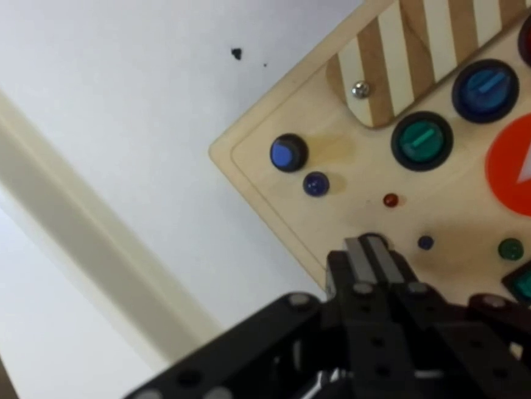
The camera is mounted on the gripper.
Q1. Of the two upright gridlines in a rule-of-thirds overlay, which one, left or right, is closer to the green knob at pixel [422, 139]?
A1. right

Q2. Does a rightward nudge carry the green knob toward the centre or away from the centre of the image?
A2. away from the centre

